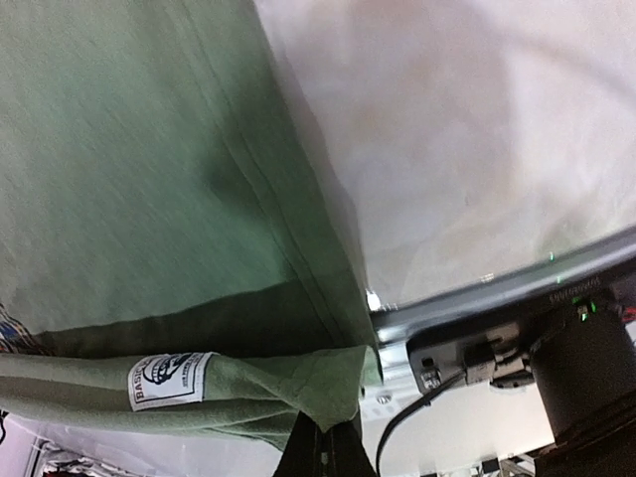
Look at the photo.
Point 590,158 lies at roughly 104 mm from the camera.
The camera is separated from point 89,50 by 78 mm.
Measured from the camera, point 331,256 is 134 mm away.
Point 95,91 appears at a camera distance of 87 mm.
